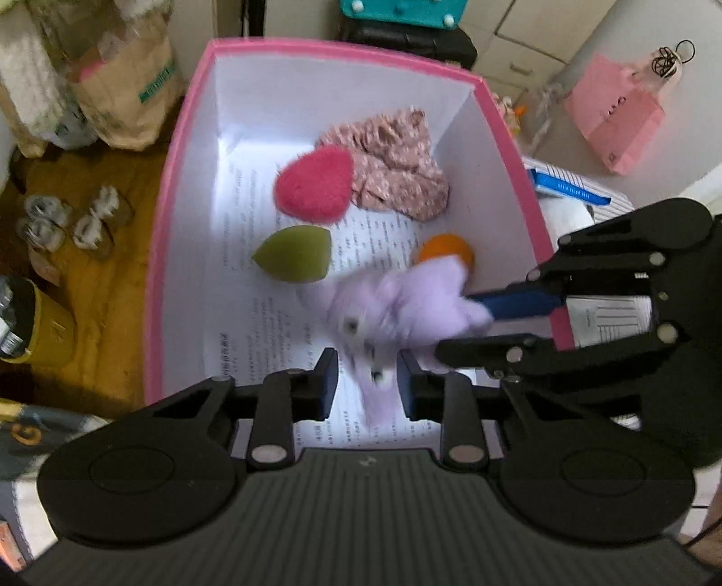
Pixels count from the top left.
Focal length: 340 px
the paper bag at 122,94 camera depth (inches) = 24.0
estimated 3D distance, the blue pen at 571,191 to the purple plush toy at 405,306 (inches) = 8.5
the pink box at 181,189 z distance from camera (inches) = 6.0
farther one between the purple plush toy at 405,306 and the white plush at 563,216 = white plush
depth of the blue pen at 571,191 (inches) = 10.5
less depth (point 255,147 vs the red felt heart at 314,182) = red felt heart at 314,182
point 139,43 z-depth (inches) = 22.4
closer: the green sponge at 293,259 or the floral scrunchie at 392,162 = green sponge
